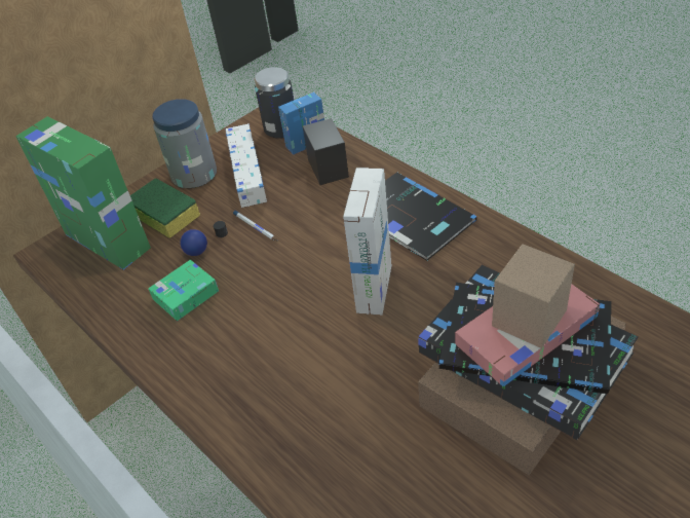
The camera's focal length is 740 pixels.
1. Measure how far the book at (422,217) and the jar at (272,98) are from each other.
36.5 centimeters
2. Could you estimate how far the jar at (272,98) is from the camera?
134.1 centimeters
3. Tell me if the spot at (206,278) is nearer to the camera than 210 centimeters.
yes
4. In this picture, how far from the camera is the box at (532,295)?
81.1 centimeters
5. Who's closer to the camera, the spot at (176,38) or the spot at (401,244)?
the spot at (401,244)
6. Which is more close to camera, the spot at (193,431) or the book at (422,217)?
the spot at (193,431)
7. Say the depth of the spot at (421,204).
122.8 centimeters
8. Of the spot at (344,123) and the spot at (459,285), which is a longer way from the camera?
the spot at (344,123)
